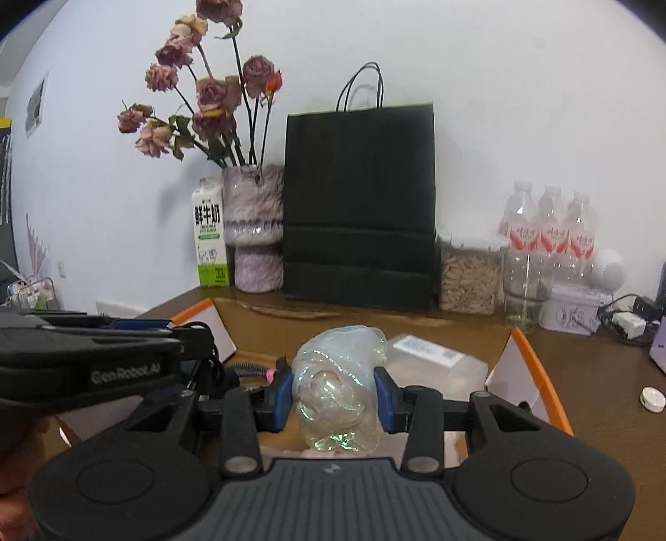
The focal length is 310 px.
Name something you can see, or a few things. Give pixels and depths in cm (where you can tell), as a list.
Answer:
- white cap (652, 400)
- box (533, 361): 19.9 cm
- clear plastic container (433, 362)
- crumpled clear plastic bottle (339, 391)

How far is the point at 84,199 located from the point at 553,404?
1416 mm

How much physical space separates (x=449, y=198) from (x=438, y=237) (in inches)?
5.00

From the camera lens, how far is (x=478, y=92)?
0.427 meters

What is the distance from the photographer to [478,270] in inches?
17.41

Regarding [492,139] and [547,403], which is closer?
[547,403]

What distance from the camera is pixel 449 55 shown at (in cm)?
41.5

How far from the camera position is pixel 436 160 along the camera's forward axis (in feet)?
1.655

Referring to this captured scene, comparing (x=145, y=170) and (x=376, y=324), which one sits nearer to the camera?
(x=376, y=324)

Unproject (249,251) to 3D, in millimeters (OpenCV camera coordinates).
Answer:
(-160, -92, 563)

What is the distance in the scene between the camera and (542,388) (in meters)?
0.173

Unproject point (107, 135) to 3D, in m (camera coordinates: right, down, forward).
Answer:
(-0.787, -0.574, 0.742)

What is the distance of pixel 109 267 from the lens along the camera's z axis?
0.927 m

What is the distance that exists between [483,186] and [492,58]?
266 mm

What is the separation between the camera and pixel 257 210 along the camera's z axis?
524 mm

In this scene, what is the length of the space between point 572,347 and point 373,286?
1.092 feet

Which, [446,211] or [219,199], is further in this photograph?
[219,199]

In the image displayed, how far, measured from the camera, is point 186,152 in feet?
2.189
